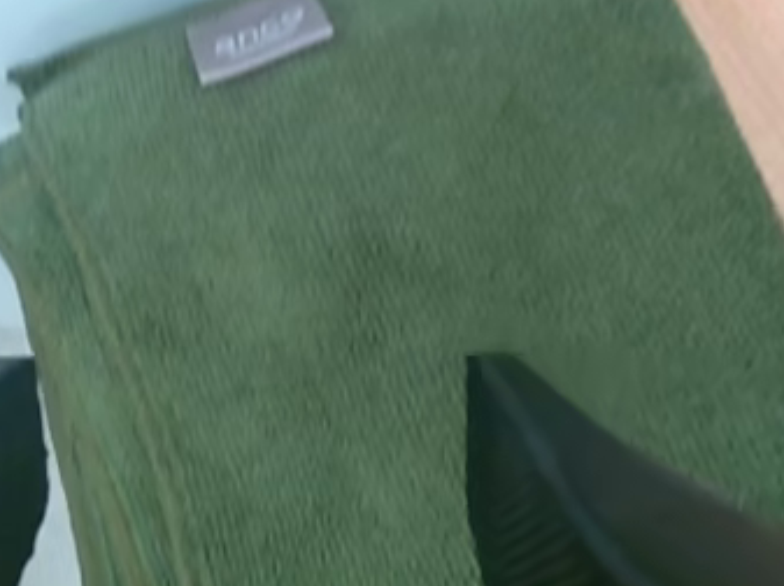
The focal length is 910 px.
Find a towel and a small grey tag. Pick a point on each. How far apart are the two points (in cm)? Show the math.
Towel: pixel (264, 263), depth ≈ 19.9 cm
Small grey tag: pixel (278, 24), depth ≈ 21.5 cm
Gap across the image ≈ 5.5 cm
Depth gap = 21.5 − 19.9 = 1.6 cm
Total distance = √(gap across the image² + depth gap²) = √(5.5² + 1.6²) = 5.7 cm
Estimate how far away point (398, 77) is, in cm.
20.5
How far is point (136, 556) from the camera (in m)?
0.20
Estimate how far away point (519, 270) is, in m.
0.19
